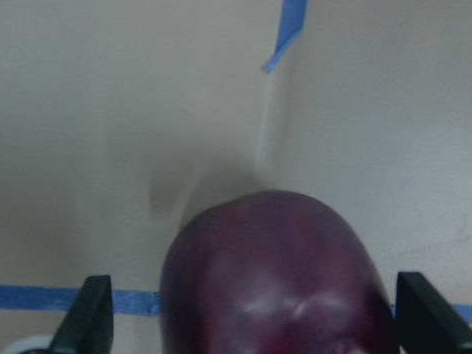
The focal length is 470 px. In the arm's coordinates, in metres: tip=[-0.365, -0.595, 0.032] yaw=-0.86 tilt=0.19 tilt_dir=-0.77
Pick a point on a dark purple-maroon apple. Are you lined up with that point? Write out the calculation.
Dark purple-maroon apple: pixel (277, 277)
Where the gripper would land: (250, 283)
Error right in the image ≈ 0.002 m
Error up in the image ≈ 0.011 m
Image right, in the arm's axes = (cos(yaw), sin(yaw)) = (cos(-0.86), sin(-0.86)) = (0.652, -0.758)
Image up, in the arm's axes = (-sin(yaw), cos(yaw)) = (0.758, 0.652)
Move = error right * image right + error up * image up = 0.002 * (0.652, -0.758) + 0.011 * (0.758, 0.652) = (0.010, 0.006) m
Target = tip + move = (-0.365, -0.595) + (0.010, 0.006) = (-0.355, -0.589) m
Length of the move = sqrt(0.010^2 + 0.006^2) = 0.012 m
Lined up (within 0.02 m)? 0.012 < 0.02, so yes
